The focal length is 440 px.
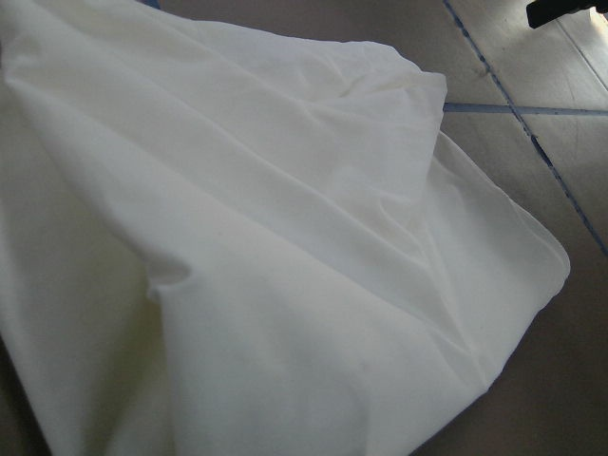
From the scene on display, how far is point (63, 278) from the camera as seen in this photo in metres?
0.17

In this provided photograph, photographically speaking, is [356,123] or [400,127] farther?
[400,127]

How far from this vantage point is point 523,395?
0.28 m

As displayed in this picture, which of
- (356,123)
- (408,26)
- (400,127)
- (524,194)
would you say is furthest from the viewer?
(408,26)

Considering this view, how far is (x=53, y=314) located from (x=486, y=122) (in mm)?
421

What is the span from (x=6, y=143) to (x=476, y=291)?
27.9 centimetres

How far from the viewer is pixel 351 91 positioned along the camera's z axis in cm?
31.1

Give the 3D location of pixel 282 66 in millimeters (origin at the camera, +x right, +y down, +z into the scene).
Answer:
(-14, -107, 288)

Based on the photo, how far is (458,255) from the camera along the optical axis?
311 mm

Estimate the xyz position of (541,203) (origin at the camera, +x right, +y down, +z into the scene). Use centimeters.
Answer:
(22.7, -2.6, 42.4)

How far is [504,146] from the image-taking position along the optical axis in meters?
0.44

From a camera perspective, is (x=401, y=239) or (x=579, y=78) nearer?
(x=401, y=239)

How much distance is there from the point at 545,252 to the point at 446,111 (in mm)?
154

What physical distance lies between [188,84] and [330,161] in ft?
0.30

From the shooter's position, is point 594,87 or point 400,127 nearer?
point 400,127

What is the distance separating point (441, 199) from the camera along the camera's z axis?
331 mm

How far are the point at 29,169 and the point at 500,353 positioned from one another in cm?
27.8

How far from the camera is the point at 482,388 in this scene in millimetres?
250

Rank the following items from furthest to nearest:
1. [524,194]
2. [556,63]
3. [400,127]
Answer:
[556,63] → [524,194] → [400,127]

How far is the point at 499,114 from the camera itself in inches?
18.53

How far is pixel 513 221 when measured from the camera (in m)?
0.35

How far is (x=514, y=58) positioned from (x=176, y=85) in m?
0.52

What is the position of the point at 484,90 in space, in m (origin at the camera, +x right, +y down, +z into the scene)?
(0.195, -0.152, 0.479)
